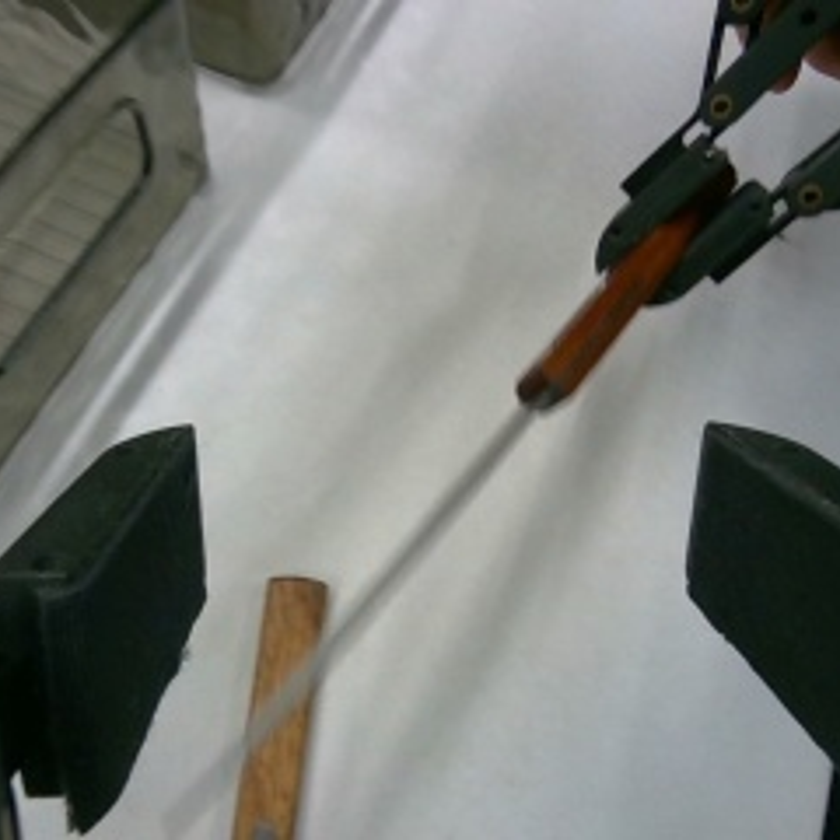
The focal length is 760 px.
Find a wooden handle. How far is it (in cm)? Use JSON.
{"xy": [554, 376], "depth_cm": 18.1}
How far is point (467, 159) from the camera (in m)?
0.279
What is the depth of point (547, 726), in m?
0.200
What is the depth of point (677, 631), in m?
0.213
